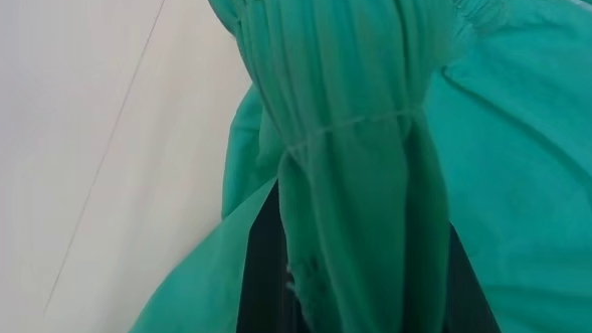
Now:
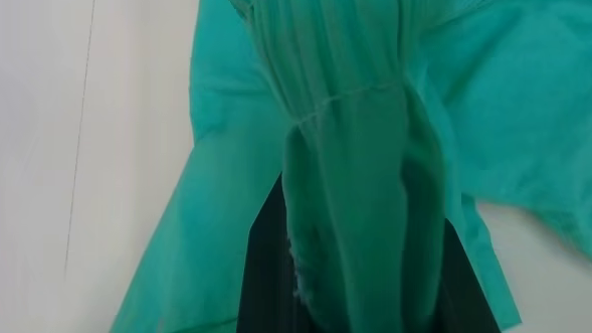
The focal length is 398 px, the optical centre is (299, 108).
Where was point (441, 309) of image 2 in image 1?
on the gripper
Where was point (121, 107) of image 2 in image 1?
[148, 144]
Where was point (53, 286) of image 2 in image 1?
[29, 317]
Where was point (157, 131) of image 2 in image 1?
[178, 174]
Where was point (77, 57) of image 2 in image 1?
[117, 90]
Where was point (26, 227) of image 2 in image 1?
[19, 247]
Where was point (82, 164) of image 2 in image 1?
[95, 193]
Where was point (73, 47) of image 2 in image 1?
[116, 80]
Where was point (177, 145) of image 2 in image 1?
[195, 192]
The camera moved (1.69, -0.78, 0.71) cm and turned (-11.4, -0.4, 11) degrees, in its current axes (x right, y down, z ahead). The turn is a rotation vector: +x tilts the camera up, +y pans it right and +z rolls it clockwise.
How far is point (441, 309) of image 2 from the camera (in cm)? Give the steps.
In image 1: it moves with the camera, so can't triangulate
Depth: about 5.9 cm
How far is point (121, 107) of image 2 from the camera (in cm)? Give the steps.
In image 1: (148, 144)
Lens distortion: small
With the camera's turn undone = (148, 144) rotated by (11.4, 0.4, -11) degrees = (154, 93)
Parallax in x = 154 - 121 = 33 px
Pixels from centre = 154 - 299 = -145 px
Depth = (focal length * move right - pixels from centre * move ahead) / parallax = (398 * 1.69 - (-145) * 0.71) / 33 = (672.62 - (-102.95)) / 33 = 775.57 / 33 = 23.5 cm
